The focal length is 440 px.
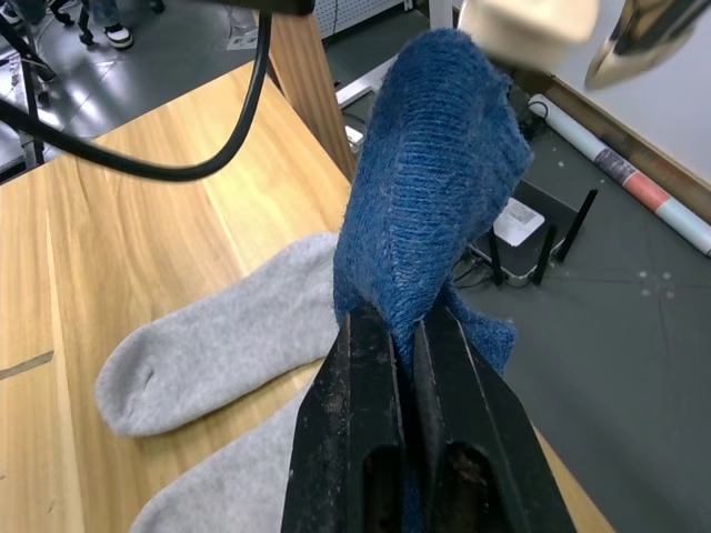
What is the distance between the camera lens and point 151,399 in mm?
258

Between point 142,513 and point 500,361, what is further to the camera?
point 142,513

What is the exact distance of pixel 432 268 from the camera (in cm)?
8.2

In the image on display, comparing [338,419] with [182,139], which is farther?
[182,139]

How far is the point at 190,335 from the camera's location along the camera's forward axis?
280 millimetres

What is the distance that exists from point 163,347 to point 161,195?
0.506 ft

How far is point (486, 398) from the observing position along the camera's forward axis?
65mm

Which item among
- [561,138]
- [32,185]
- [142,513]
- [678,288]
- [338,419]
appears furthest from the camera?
[561,138]

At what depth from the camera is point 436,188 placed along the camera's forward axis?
83 millimetres

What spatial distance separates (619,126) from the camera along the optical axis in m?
1.23

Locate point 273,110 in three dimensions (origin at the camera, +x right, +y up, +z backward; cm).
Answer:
(-7.2, 14.4, -39.9)

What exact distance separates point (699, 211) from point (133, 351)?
118.3 centimetres

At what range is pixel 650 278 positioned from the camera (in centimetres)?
93.1

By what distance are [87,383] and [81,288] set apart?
0.08 meters

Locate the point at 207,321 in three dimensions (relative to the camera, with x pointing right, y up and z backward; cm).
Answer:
(-9.5, -3.6, -28.4)

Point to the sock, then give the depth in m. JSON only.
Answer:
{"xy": [428, 212], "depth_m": 0.083}

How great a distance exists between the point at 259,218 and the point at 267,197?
0.069 feet

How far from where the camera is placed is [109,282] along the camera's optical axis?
0.33m
